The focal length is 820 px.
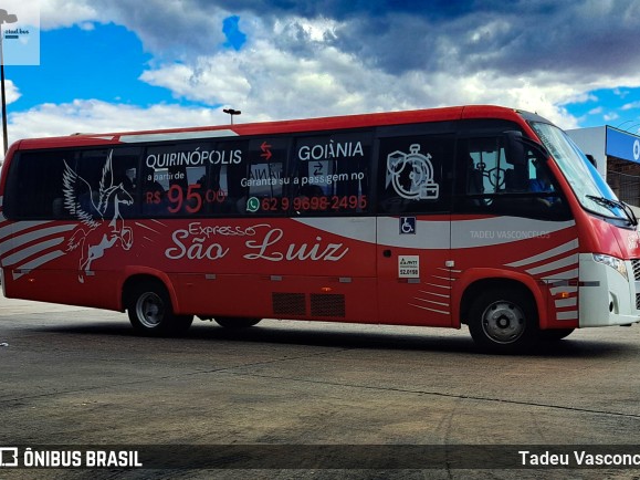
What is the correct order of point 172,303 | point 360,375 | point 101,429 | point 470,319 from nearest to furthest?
point 101,429, point 360,375, point 470,319, point 172,303

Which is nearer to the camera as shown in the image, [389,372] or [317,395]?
[317,395]

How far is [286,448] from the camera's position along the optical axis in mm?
5581

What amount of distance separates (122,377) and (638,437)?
17.8ft

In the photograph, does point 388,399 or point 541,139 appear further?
point 541,139

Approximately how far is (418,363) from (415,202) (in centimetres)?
233

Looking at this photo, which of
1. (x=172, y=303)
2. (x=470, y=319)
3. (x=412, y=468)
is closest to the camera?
(x=412, y=468)

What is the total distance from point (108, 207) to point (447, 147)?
5.97 meters

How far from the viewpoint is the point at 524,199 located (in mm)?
10450

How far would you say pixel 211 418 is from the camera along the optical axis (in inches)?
259

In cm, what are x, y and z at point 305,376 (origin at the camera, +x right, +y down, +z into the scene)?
(-16, 150, 897)

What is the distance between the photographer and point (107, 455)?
5.43 m

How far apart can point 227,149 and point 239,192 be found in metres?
0.75

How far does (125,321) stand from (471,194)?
29.4 ft

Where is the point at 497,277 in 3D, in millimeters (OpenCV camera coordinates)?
(2317, 482, 10602)

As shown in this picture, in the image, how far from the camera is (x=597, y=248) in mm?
10122

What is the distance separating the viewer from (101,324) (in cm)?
1606

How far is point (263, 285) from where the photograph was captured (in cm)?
1236

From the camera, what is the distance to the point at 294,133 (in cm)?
1227

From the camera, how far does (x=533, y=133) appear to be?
10.5 metres

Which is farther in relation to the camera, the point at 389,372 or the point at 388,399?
the point at 389,372

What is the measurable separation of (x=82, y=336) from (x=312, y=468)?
374 inches

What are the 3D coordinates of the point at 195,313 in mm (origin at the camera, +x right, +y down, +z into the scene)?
(-1996, 1175, 13068)
